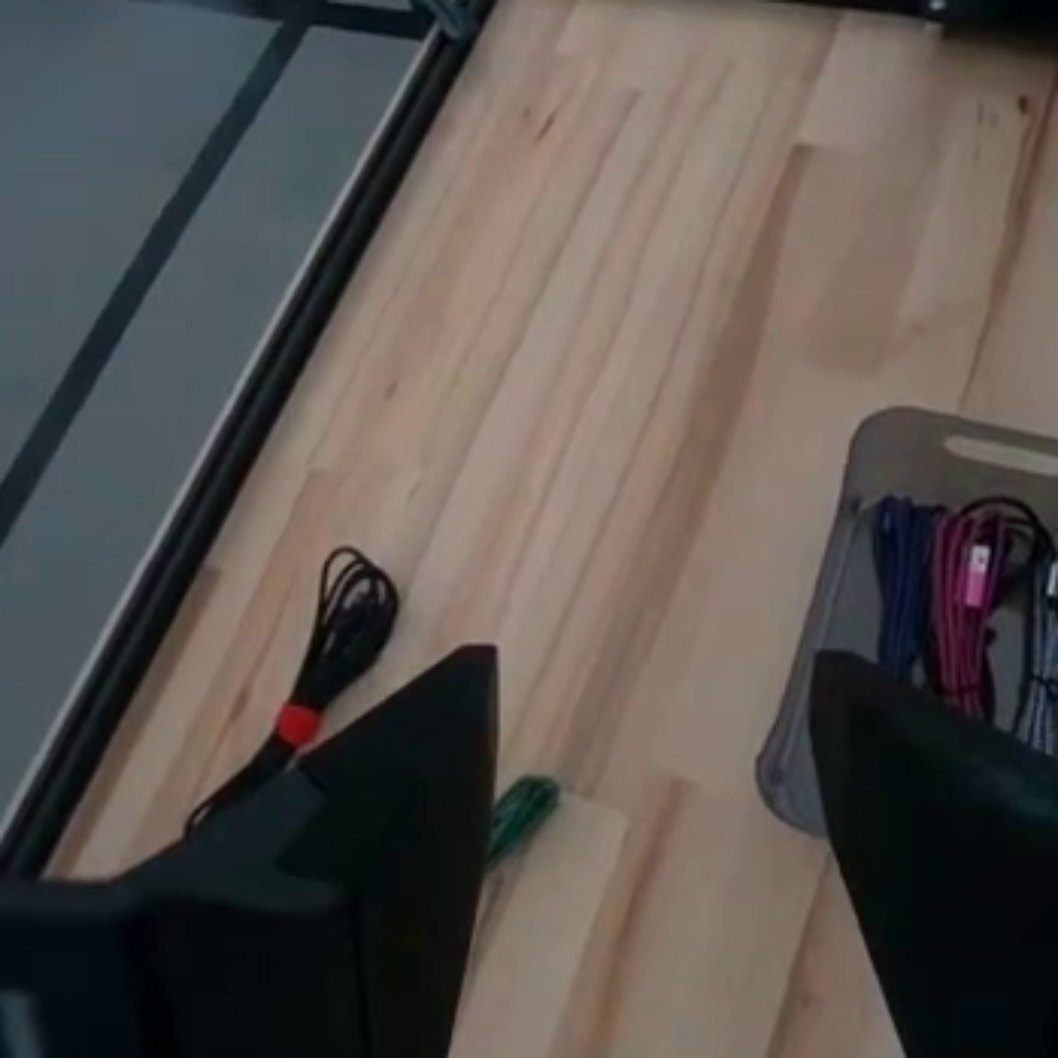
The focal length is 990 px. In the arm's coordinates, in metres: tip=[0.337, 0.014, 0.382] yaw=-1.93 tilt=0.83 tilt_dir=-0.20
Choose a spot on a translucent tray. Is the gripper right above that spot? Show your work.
Translucent tray: at (983, 619)
Where the gripper would land: (750, 949)
Offset right in the picture ≈ 0.124 m
Offset up in the picture ≈ 0.143 m
Picture right, in the arm's axes = (cos(yaw), sin(yaw)) = (cos(-1.93), sin(-1.93)) = (-0.352, -0.936)
Picture up, in the arm's axes = (-sin(yaw), cos(yaw)) = (0.936, -0.352)
Move = offset right · picture right + offset up · picture up = 0.124 · (-0.352, -0.936) + 0.143 · (0.936, -0.352) = (0.090, -0.166) m
New position = tip + move = (0.337, 0.014) + (0.090, -0.166) = (0.427, -0.152) m
Distance to move = √(0.090² + (-0.166)²) = 0.189 m
Lined up (within 0.02 m)? 0.189 ≥ 0.02, so no
